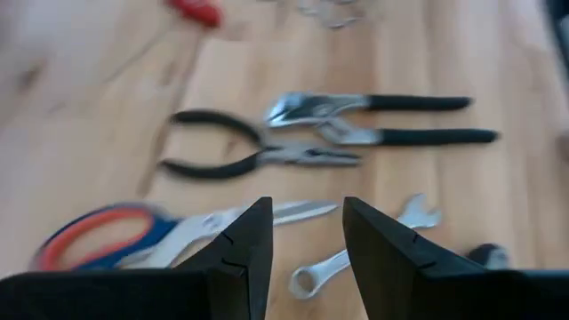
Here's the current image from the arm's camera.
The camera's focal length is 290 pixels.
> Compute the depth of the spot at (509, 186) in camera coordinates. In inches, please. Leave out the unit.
9.3
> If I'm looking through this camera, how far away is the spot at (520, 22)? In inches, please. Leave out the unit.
12.6
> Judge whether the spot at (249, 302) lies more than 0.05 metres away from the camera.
Yes
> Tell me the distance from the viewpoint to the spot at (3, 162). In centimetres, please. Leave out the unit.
21.8
